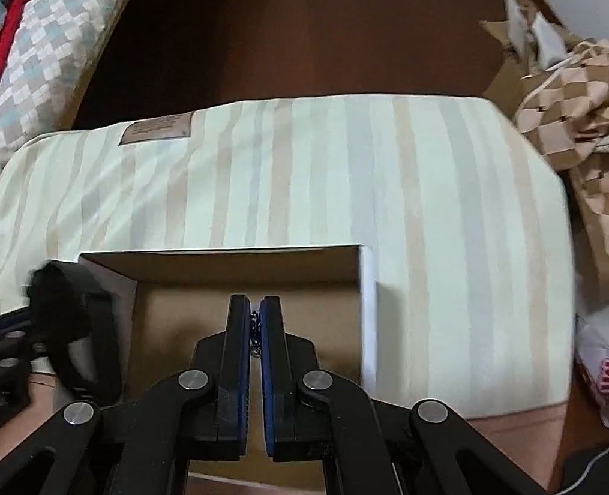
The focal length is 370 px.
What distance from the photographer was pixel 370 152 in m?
0.266

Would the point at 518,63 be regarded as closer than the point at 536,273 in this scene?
No

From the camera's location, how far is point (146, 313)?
25.6 cm

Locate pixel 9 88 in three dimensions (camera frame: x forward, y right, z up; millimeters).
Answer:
(384, -435, 231)

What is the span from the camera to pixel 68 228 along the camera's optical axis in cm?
29.2

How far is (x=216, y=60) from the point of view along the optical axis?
95.4cm

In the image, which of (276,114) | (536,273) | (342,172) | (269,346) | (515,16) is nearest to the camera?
(269,346)

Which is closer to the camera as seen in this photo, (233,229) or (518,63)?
(233,229)

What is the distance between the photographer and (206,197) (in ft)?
0.914

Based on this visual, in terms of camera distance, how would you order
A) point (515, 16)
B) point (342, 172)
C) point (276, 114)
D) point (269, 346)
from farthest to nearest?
point (515, 16), point (276, 114), point (342, 172), point (269, 346)

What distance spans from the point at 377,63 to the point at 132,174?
2.536ft

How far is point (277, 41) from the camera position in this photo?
3.085 ft

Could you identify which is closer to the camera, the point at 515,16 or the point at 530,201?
the point at 530,201

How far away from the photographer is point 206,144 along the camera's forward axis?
29.3 cm

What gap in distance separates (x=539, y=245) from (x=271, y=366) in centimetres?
21.7

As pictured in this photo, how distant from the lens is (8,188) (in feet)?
1.061

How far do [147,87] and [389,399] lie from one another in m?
1.078

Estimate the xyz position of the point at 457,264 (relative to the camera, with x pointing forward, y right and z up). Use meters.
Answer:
(0.231, 0.102, -0.013)

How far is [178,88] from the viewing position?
3.101 ft

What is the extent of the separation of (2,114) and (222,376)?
1.762 ft

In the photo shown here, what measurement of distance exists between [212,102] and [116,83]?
15.80 inches

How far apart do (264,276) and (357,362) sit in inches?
3.17

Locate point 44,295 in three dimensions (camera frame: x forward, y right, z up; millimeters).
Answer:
(154, -131, -28)
